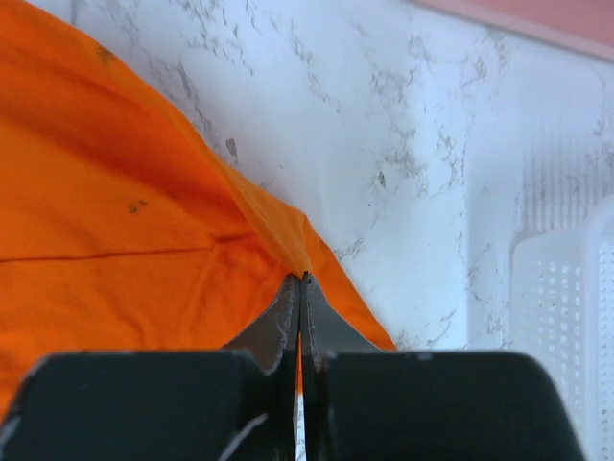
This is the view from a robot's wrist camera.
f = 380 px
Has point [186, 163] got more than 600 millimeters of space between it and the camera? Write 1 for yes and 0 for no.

0

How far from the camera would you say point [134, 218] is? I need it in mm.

about 259 millimeters

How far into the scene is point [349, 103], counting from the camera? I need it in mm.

about 316 millimeters

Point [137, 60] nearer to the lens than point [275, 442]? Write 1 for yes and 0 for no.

0

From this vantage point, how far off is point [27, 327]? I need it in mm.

about 245 millimeters

